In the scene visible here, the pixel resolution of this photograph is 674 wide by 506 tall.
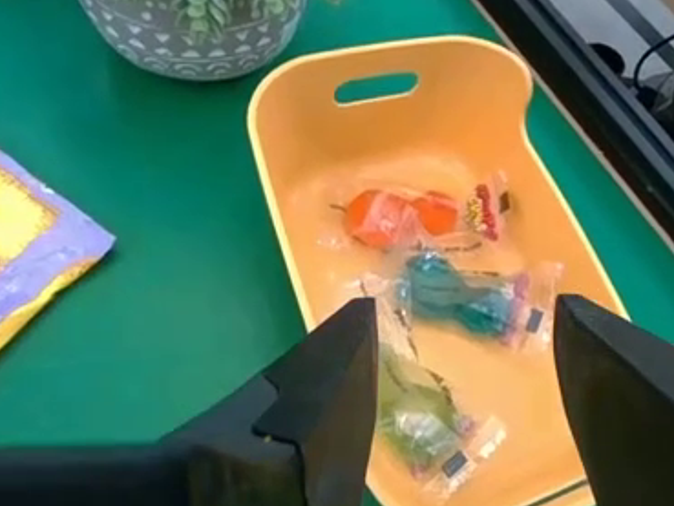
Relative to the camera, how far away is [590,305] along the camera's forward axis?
3.80 inches

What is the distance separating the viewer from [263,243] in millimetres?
235

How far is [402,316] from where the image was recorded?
217 mm

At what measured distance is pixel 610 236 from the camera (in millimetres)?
251

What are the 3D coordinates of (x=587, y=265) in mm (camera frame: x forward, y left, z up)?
(201, -88, -5)

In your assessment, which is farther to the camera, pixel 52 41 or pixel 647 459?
pixel 52 41

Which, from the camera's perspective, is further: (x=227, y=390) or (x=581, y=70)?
(x=581, y=70)

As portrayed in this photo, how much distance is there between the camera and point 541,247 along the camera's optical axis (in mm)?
219

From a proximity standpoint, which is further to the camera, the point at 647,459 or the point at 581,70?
the point at 581,70

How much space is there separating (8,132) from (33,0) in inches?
3.00

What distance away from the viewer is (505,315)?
0.214 meters

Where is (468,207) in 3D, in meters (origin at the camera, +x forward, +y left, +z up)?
(0.238, -0.054, 0.019)

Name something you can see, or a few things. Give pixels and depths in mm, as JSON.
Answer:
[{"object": "orange sweet", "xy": [379, 218], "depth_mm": 235}, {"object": "yellow tray", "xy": [302, 143], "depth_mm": 224}]

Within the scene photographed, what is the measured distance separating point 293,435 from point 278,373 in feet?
0.050

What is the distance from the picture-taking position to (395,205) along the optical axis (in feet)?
0.780

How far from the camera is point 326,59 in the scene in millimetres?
202

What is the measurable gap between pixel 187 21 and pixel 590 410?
167 millimetres
